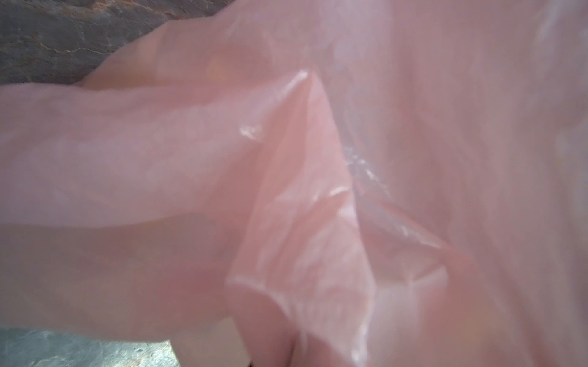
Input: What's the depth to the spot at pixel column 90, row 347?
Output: 0.143 m
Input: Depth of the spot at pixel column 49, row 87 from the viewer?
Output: 0.142 m
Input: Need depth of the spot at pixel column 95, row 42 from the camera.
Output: 0.160 m
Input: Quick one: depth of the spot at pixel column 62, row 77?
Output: 0.148 m
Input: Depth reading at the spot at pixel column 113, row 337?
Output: 0.146 m
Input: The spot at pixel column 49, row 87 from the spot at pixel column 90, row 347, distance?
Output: 0.171 m
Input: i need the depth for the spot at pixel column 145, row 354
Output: 0.158 m
